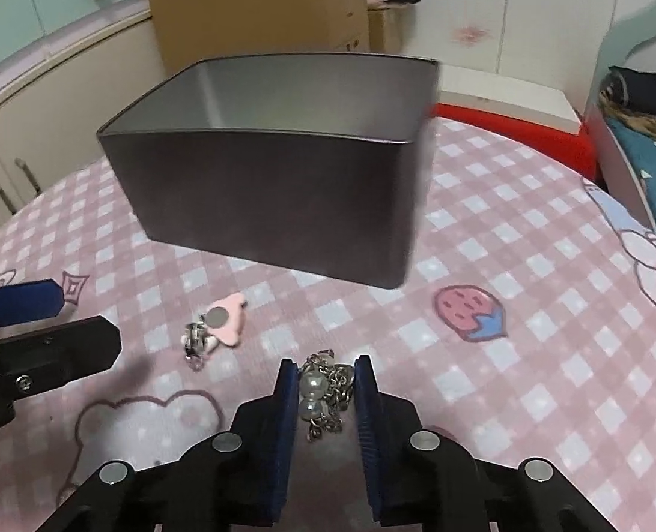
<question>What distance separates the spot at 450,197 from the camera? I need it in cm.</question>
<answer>19.2 cm</answer>
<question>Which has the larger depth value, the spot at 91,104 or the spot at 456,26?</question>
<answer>the spot at 456,26</answer>
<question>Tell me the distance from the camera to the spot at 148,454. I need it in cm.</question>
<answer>11.3 cm</answer>
